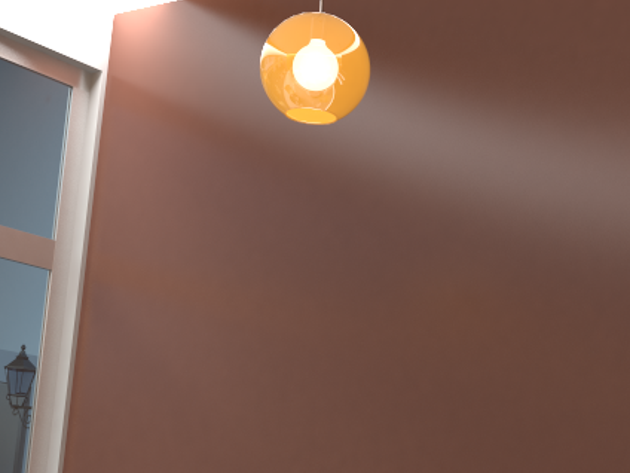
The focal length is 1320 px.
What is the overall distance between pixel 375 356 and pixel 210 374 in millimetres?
912

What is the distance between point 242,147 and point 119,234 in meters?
0.81

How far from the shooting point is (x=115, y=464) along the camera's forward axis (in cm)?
603

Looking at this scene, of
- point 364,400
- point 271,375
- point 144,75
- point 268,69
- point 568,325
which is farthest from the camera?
point 144,75

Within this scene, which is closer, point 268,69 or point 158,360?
point 268,69

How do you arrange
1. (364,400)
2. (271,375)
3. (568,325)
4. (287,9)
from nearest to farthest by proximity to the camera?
(568,325) → (364,400) → (271,375) → (287,9)

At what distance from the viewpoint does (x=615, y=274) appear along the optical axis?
448 centimetres

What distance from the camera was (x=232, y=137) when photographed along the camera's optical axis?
6.00 metres

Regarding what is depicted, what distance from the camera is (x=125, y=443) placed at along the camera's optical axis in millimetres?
6015

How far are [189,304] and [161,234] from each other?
1.32ft

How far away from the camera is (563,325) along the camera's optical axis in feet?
15.1

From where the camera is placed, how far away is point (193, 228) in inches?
238

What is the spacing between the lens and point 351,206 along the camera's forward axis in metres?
5.45

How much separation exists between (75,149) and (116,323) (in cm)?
91

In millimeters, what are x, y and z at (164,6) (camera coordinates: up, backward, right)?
(1080, -6490, -705)

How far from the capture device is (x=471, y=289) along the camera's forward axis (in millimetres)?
4938

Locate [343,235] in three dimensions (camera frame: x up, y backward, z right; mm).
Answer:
(1, -5448, 121)

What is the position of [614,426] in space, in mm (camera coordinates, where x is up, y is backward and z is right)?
(-637, -4347, 1009)

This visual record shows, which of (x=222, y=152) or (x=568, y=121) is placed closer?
(x=568, y=121)

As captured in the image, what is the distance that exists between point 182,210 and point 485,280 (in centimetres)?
175

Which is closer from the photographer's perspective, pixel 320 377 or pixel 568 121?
pixel 568 121

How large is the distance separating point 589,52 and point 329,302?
1469 millimetres

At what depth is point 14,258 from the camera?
6.23 m
